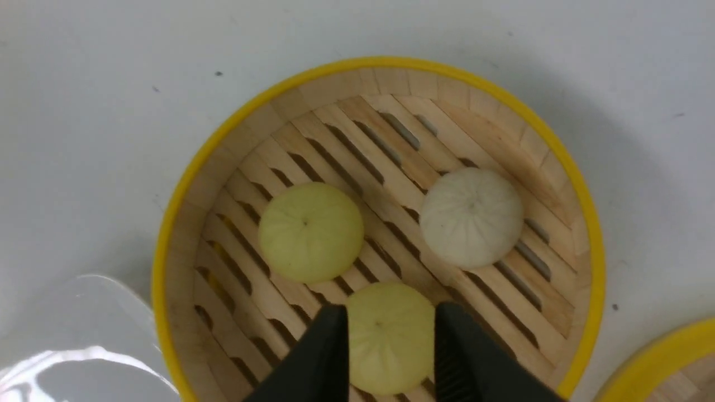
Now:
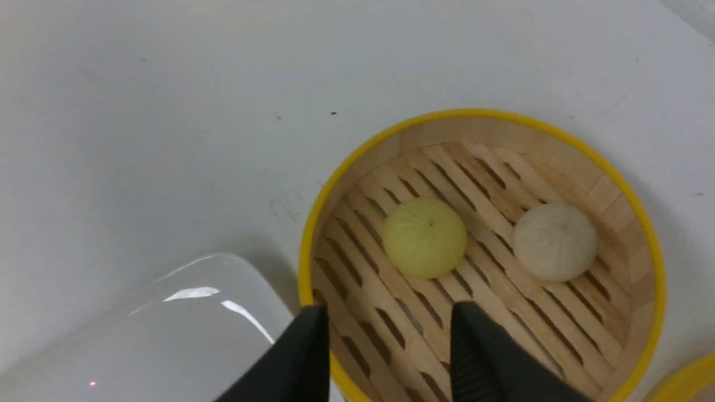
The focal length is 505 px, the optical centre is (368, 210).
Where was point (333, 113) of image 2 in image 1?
[222, 72]
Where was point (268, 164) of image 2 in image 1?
[153, 150]
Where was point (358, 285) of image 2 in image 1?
[248, 293]
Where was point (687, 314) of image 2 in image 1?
[657, 276]
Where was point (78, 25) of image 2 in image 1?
out of view
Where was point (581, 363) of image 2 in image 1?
hidden
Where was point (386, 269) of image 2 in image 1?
[278, 271]
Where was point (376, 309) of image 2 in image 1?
[269, 320]
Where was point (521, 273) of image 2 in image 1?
[437, 258]
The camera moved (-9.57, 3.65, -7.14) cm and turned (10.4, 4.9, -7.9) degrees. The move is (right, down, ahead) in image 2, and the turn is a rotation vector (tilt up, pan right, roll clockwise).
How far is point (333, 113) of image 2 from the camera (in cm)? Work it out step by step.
In image 1: (222, 72)
Lens distortion: small
With the camera's turn undone = (222, 72) rotated by (-10.4, -4.9, 7.9) degrees = (194, 143)
Disparity in x = 194 - 333 = -139 px
Pixels from centre = 194 - 368 = -174 px
Depth = (focal length × move right - pixels from centre × move ahead) / disparity = (505 × (-9.57) - (-174) × (-7.14)) / (-139) = (-4832.85 - 1242.36) / (-139) = -6075.21 / (-139) = 43.7 cm
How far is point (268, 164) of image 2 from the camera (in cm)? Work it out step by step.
In image 1: (153, 150)
Lens distortion: small
With the camera's turn undone = (153, 150) rotated by (-10.4, -4.9, 7.9) degrees = (107, 208)
Disparity in x = 107 - 268 = -161 px
Pixels from centre = 107 - 368 = -261 px
Depth = (focal length × move right - pixels from centre × move ahead) / disparity = (505 × (-9.57) - (-261) × (-7.14)) / (-161) = (-4832.85 - 1863.54) / (-161) = -6696.39 / (-161) = 41.6 cm
